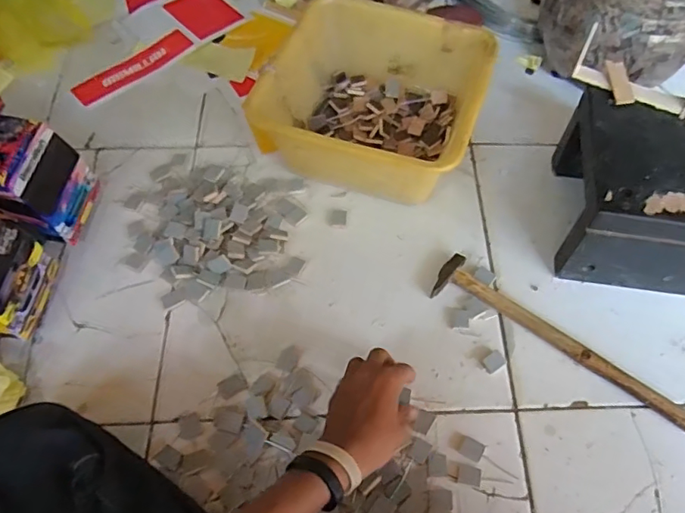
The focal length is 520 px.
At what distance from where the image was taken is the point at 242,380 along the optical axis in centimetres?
58.7

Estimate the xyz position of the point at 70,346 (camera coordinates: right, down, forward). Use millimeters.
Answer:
(-312, 107, 626)

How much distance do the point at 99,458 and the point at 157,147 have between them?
0.476m

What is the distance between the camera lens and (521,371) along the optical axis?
22.98 inches

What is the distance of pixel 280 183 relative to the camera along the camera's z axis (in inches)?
28.72

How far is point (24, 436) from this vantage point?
0.442 m

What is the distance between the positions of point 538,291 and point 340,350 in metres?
0.258

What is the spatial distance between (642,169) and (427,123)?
29.7 centimetres

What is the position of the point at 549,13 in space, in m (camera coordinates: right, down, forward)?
(0.306, -0.353, 0.777)

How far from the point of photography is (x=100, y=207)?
0.720m

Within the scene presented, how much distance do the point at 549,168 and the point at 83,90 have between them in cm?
69.7

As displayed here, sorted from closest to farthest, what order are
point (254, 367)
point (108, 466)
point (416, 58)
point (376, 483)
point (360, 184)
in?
point (108, 466)
point (376, 483)
point (254, 367)
point (360, 184)
point (416, 58)

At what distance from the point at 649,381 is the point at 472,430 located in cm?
22.1

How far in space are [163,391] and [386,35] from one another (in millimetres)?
555

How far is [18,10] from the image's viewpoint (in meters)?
0.841

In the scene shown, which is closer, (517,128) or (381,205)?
(381,205)

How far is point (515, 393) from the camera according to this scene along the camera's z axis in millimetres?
572

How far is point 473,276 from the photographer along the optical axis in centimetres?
64.3

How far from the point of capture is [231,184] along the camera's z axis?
28.66 inches

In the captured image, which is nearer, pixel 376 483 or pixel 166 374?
pixel 376 483

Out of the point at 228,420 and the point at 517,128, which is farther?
the point at 517,128

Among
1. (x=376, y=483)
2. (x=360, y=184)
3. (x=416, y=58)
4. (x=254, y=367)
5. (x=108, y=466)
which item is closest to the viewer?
(x=108, y=466)

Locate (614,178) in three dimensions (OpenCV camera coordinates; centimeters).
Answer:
(30.2, -8.4, 56.7)
